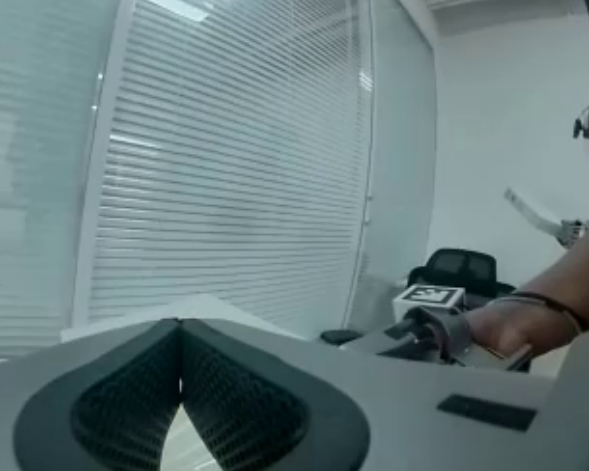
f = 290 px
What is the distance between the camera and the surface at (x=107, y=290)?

About 20.7 inches.

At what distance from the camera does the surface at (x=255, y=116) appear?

29.5 inches.

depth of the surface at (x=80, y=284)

Looks like 18.4 inches.

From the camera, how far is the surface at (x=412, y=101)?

It's 64.3 inches away.

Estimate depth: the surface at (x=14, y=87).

Roughly 11.6 inches.

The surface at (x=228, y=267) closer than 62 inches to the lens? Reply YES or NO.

YES

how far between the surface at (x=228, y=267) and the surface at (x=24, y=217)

Estimated: 20.2 inches.

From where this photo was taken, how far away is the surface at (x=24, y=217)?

I'd estimate 14.4 inches.

